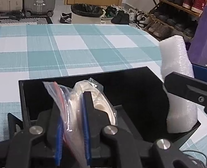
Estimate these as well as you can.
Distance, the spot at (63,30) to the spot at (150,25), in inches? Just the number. 63.3
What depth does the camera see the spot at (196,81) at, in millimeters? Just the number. 133
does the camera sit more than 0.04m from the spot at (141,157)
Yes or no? Yes
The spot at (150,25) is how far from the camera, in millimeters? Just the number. 1841
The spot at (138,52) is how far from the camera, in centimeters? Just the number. 44.6
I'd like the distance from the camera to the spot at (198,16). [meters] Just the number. 1.205
